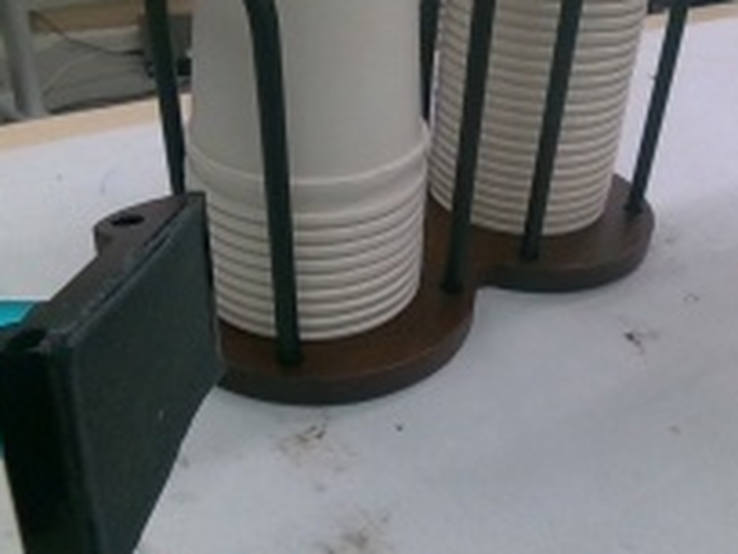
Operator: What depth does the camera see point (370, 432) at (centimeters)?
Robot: 23 centimeters
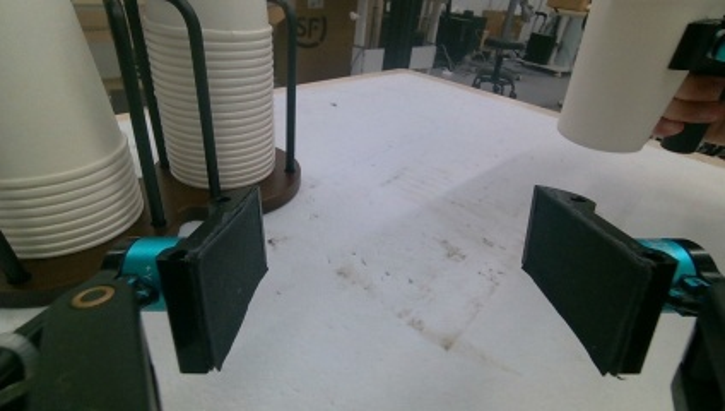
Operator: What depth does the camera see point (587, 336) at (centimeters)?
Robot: 7 centimeters
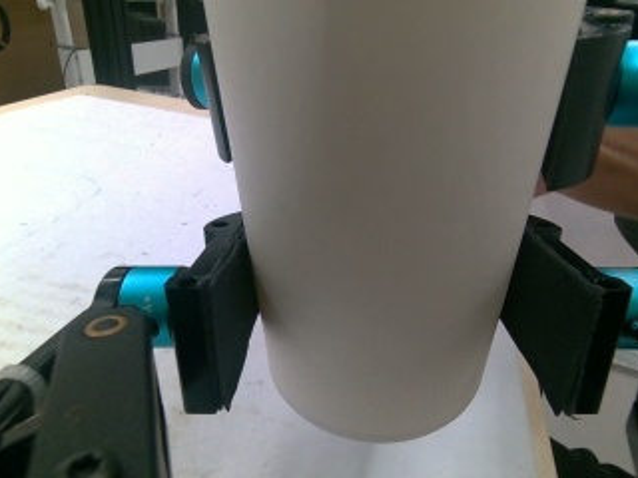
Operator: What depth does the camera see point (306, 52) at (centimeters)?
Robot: 6 centimeters
